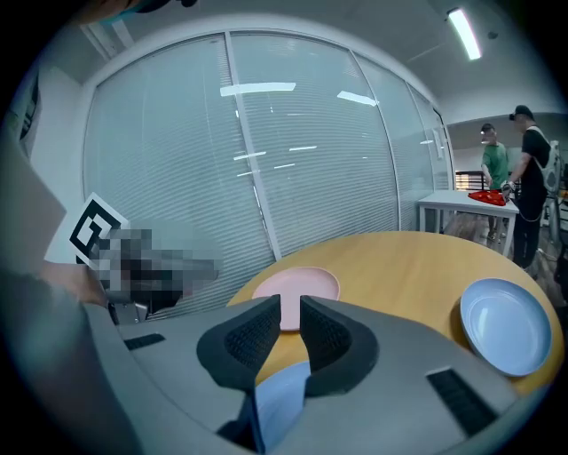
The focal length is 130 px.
The camera sees the point at x=374, y=261 at a depth of 0.41 m.
Of the point at x=325, y=180 and the point at x=245, y=217, the one with the larger depth is the point at x=325, y=180.
The point at x=249, y=236 appears at a camera distance of 0.64 m.
